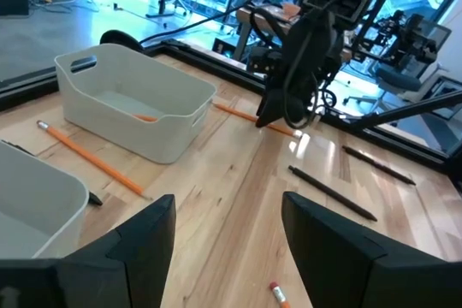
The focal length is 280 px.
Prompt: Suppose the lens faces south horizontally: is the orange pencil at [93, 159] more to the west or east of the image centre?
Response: East.

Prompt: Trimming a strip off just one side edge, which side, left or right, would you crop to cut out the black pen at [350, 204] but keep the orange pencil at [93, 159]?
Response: Right.

